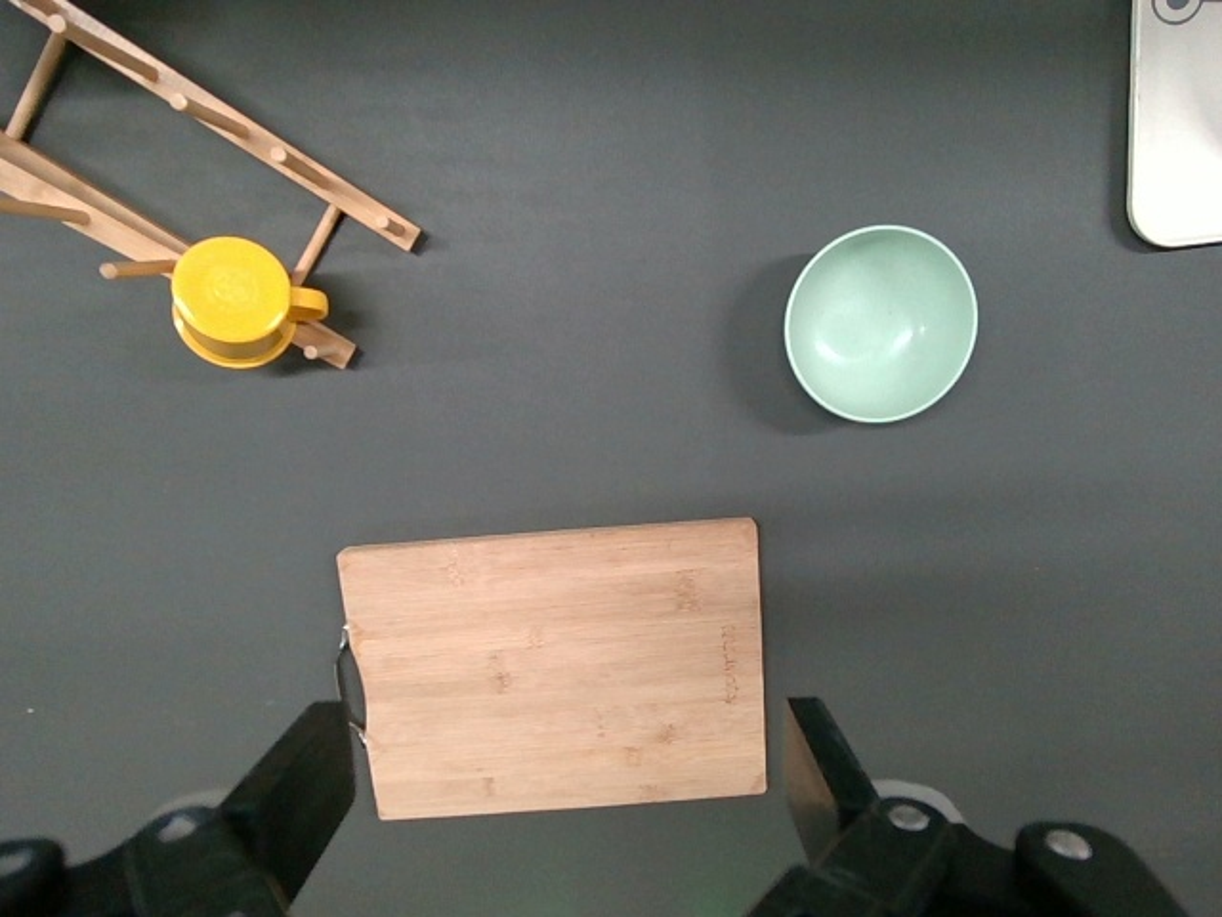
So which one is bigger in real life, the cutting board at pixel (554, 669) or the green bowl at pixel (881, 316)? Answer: the cutting board
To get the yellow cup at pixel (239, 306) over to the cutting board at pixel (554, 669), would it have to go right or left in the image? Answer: right
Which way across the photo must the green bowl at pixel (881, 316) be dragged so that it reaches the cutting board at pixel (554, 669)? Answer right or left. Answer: left
